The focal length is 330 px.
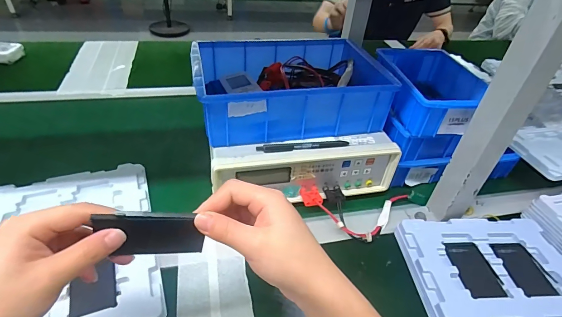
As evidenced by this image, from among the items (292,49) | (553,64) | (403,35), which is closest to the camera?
(553,64)

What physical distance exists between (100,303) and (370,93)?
0.44m

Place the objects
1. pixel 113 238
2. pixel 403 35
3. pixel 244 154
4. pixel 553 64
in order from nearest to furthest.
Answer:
pixel 113 238, pixel 553 64, pixel 244 154, pixel 403 35

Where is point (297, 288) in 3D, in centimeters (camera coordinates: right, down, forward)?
(1.2, 9.4, 23.7)

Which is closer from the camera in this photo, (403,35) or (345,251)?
(345,251)

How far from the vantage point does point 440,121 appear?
47.1cm

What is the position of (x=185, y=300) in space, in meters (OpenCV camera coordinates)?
(-0.116, 0.173, 0.399)

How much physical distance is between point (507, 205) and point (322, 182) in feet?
1.06

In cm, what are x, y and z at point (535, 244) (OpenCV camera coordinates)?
(36.6, 12.3, 47.1)

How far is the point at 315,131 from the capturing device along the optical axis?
1.624 feet

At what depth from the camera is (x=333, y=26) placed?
96.5 cm

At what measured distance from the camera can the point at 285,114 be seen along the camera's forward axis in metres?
0.46

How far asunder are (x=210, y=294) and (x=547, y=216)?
512 millimetres

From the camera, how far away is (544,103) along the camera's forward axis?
0.75m

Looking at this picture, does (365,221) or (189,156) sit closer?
(365,221)

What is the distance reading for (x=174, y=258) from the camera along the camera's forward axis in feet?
1.45

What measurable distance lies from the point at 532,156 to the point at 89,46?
1.08 m

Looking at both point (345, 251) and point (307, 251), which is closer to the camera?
point (307, 251)

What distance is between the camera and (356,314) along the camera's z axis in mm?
240

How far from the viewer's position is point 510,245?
0.47 meters

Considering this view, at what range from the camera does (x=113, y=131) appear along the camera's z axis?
643mm

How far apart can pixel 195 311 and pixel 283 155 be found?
0.758ft

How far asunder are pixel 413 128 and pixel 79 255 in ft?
1.43
